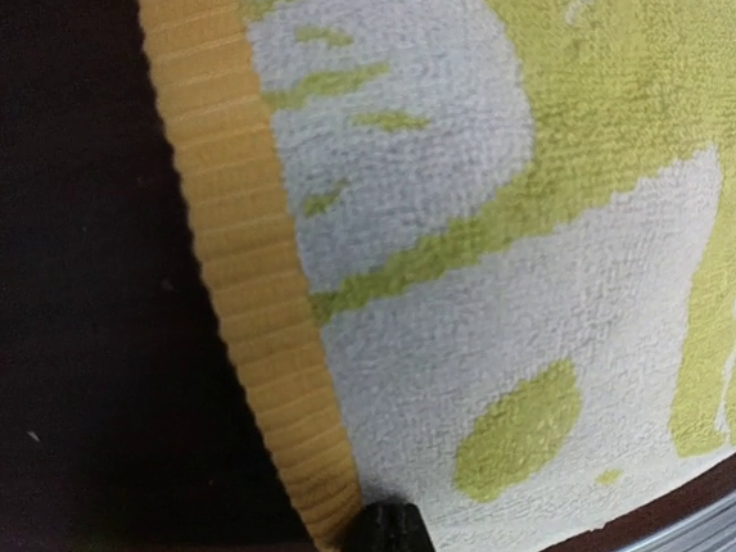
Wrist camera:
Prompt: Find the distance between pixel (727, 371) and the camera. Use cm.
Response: 9.4 centimetres

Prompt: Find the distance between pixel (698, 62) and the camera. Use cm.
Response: 6.0 centimetres

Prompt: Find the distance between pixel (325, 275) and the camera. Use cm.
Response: 6.6 centimetres

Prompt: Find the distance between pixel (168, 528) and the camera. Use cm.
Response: 8.7 centimetres

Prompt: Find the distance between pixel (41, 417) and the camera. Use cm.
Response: 7.1 centimetres

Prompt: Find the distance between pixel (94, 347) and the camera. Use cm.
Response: 6.7 centimetres

